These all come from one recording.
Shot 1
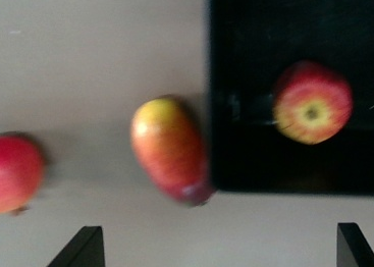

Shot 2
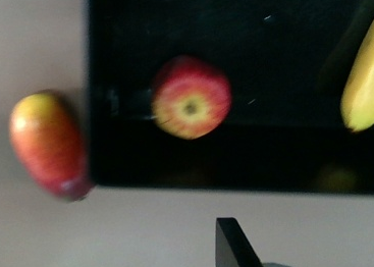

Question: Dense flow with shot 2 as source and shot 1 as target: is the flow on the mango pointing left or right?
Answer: Right

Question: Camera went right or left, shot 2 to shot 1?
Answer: Left

